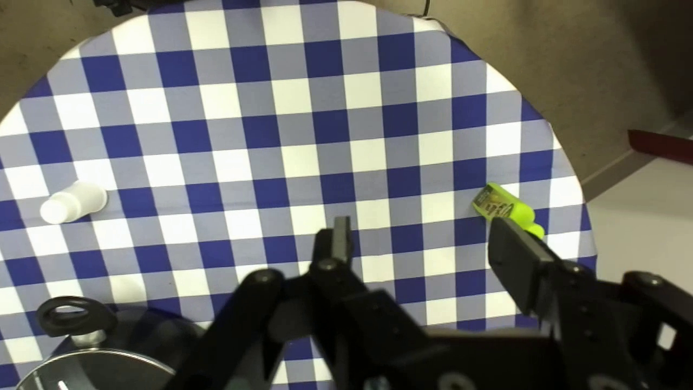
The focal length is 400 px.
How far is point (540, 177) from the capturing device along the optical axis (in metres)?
0.526

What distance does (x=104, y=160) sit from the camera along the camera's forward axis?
0.504 metres

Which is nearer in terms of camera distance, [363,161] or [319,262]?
[319,262]

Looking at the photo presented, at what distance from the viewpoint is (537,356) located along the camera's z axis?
91 mm

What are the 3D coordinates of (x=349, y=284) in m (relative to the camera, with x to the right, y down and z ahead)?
(0.001, 0.026, 0.114)

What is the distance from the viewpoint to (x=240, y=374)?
0.081 metres

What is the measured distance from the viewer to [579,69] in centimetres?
122.0

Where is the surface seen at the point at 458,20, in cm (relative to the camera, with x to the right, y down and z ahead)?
(33.0, -51.4, 116.5)

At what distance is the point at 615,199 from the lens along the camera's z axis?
1147 mm

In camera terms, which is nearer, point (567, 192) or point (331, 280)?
point (331, 280)

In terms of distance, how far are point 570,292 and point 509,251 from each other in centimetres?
4.2

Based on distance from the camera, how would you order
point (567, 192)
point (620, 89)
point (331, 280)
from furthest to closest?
point (620, 89) > point (567, 192) > point (331, 280)

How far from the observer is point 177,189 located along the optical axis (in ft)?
1.696

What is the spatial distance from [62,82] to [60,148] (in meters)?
0.082

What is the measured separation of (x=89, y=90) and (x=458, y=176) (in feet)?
1.542

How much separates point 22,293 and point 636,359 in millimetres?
701

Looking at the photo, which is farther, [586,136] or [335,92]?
[586,136]

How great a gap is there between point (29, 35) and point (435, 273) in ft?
4.294

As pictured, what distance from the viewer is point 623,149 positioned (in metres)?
1.297

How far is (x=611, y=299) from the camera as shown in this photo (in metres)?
0.120

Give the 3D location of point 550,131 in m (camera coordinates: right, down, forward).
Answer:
(0.263, -0.083, 0.511)

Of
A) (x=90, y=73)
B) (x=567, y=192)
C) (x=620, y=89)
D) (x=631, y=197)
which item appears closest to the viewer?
(x=90, y=73)

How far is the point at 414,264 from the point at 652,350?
443 mm
